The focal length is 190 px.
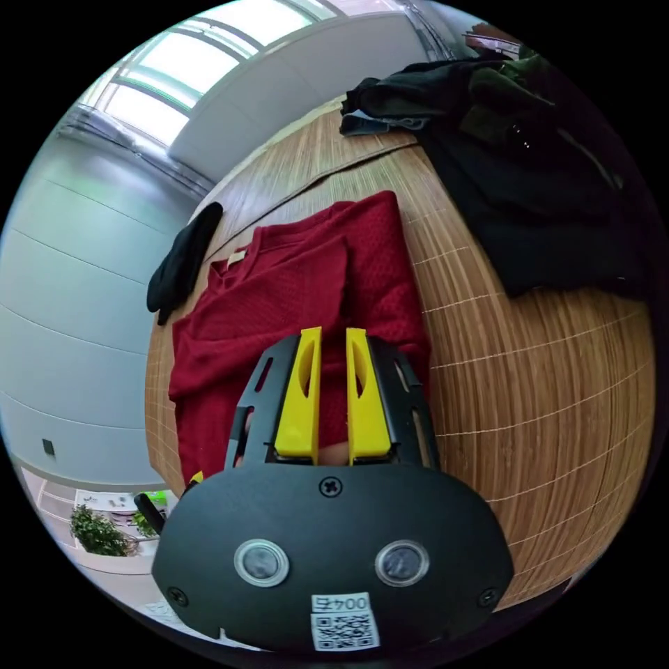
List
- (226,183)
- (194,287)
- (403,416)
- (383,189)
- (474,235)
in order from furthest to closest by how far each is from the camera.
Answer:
1. (226,183)
2. (194,287)
3. (383,189)
4. (474,235)
5. (403,416)

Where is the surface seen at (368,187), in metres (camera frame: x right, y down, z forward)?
(0.057, -0.261, 0.269)

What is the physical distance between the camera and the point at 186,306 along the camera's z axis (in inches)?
22.57

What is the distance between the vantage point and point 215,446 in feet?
1.018

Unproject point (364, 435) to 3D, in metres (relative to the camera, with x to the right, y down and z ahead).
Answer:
(0.010, 0.035, 0.065)

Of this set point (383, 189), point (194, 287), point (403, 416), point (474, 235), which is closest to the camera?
point (403, 416)

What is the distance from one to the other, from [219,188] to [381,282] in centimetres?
138.7

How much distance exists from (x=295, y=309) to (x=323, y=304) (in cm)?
5.2

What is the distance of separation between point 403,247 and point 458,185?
0.136 metres

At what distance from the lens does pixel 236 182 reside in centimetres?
70.1

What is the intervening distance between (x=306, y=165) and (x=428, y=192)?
1.209 feet

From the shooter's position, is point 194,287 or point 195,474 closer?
point 195,474

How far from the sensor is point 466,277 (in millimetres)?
177

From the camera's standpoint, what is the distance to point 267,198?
1.444 feet

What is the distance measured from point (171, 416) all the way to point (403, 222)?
32.65 inches

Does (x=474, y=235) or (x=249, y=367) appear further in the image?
(x=249, y=367)

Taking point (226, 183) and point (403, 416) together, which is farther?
point (226, 183)

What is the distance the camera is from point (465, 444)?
150 millimetres

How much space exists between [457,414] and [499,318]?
0.106m

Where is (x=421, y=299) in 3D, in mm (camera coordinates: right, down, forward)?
(96, -46, 203)

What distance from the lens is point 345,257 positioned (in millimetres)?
224

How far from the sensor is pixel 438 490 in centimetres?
4.2

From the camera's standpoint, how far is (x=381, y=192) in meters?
0.213
